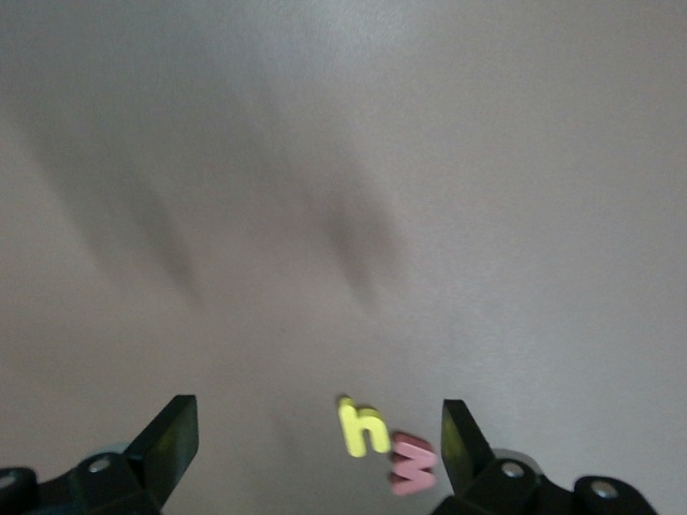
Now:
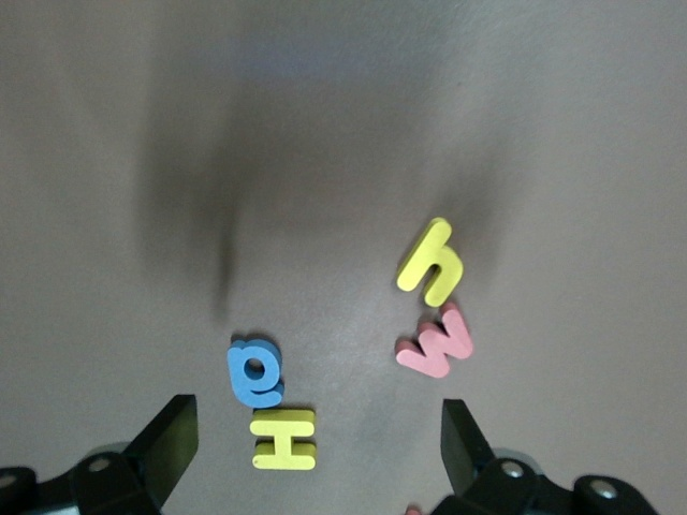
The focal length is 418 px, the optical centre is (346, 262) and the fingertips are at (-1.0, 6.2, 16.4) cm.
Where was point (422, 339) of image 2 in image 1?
[399, 471]
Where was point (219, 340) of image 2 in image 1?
out of view
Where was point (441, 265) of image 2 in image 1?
[368, 427]
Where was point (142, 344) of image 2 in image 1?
out of view
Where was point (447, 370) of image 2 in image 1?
[432, 478]
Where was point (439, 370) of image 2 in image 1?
[428, 481]
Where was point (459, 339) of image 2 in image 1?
[421, 455]
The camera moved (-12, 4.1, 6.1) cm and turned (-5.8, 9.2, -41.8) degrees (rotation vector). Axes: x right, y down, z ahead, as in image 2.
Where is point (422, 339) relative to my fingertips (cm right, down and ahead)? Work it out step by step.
In image 1: (399, 471)
Lens distortion: small
With the camera's turn undone = (399, 471) rotated by (5.8, -9.2, 41.8) degrees = (202, 387)
Shift in x = 202 - 422 = -220 px
Pixels from centre = 202 - 346 = -144 px
Depth = (focal length * move right - pixels from centre * move ahead) / shift = (418 * (-12) - (-144) * 6.1) / (-220) = (-5016 - (-878.4)) / (-220) = -4137.6 / (-220) = 18.8 cm
Right of the camera = (x - centre x) * depth / focal length = (422 - 346) * 18.8 / 418 = 3.4 cm
Down from the camera = (y - centre y) * depth / focal length = (339 - 262) * 18.8 / 418 = 3.5 cm
From the fingertips = (right, down, depth) - fingertips = (3.4, 3.5, 18.8) - (-1.0, 6.2, 16.4) = (4.4, -2.7, 2.4) cm
Between the fingers? no
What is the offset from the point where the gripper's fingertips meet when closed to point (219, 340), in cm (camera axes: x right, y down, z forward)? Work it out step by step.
In image 1: out of view, so can't triangulate
Depth by eye ≈ 19.5 cm
Right of the camera = (x - centre x) * depth / focal length = (219 - 346) * 19.5 / 418 = -5.9 cm
Down from the camera = (y - centre y) * depth / focal length = (340 - 262) * 19.5 / 418 = 3.6 cm
From the fingertips = (right, down, depth) - fingertips = (-5.9, 3.6, 19.5) - (-1.0, 6.2, 16.4) = (-4.9, -2.6, 3.1) cm
Between the fingers? no
